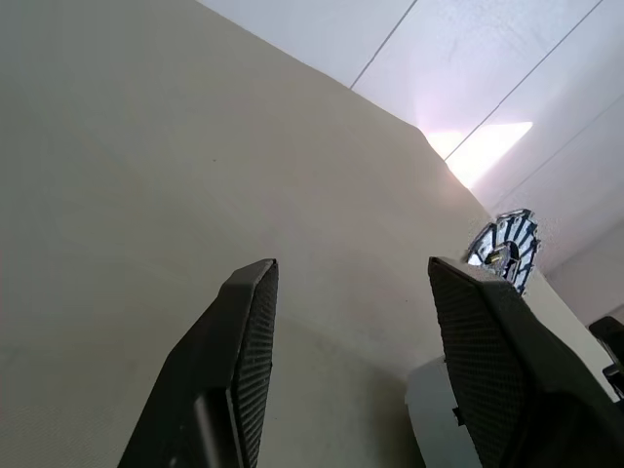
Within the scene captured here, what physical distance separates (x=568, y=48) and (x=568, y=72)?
0.220 ft

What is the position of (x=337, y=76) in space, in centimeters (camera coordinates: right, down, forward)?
(4.5, -32.5, 77.2)

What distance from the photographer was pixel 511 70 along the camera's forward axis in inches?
35.37

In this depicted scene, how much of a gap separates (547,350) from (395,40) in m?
0.819

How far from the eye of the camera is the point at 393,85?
32.79 inches

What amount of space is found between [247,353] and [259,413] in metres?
0.017

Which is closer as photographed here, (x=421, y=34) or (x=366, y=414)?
(x=366, y=414)

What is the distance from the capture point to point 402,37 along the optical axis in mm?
760

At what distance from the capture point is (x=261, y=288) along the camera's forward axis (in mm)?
84

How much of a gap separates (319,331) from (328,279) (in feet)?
0.168

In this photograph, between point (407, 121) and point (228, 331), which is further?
point (407, 121)

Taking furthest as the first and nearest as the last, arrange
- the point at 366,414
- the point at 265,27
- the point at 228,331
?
1. the point at 265,27
2. the point at 366,414
3. the point at 228,331

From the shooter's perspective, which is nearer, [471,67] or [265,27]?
[265,27]

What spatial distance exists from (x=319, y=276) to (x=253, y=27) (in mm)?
528

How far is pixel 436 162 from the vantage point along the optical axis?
82.3 centimetres

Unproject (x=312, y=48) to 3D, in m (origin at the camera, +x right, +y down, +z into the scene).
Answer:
(-0.005, -0.350, 0.705)

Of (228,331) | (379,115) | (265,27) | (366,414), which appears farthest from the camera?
(379,115)

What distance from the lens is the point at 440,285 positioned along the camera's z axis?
98mm

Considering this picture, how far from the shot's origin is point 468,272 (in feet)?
0.276

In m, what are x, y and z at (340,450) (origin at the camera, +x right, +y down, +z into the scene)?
(0.012, 0.106, 0.187)

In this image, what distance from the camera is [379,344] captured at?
0.859 feet

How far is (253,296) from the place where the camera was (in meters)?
0.078
